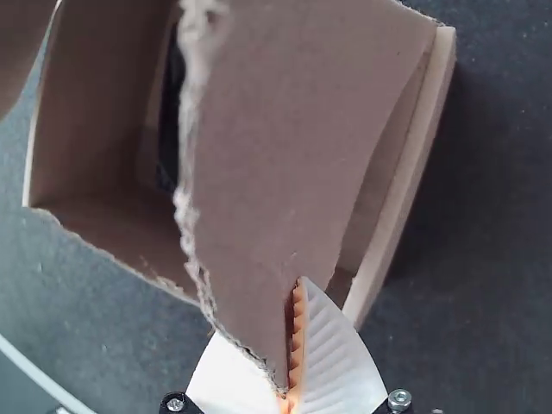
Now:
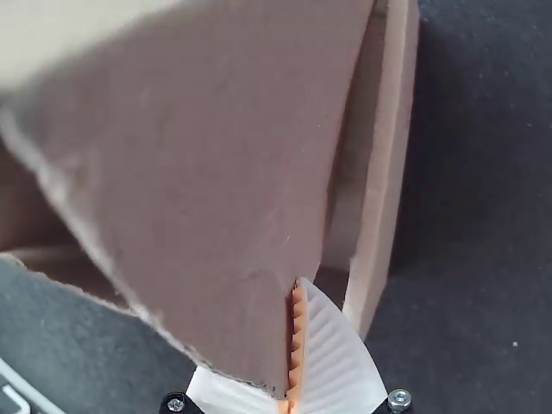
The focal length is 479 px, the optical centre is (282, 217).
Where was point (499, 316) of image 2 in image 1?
[541, 327]
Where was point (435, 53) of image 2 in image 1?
[482, 90]
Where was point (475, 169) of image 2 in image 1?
[520, 196]
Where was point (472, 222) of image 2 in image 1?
[517, 244]
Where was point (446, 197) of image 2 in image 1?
[495, 222]
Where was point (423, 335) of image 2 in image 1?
[475, 347]
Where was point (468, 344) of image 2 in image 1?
[514, 353]
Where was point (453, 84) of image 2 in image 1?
[499, 119]
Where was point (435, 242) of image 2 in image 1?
[485, 264]
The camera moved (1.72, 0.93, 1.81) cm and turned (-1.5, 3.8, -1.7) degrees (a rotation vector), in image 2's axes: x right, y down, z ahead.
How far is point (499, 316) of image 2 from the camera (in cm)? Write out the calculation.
In image 1: (541, 327)
Lens distortion: too large to triangulate
Depth by eye ≈ 20.7 cm
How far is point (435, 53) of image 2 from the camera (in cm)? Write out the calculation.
In image 1: (482, 90)
Lens distortion: too large to triangulate
Depth by eye ≈ 19.4 cm
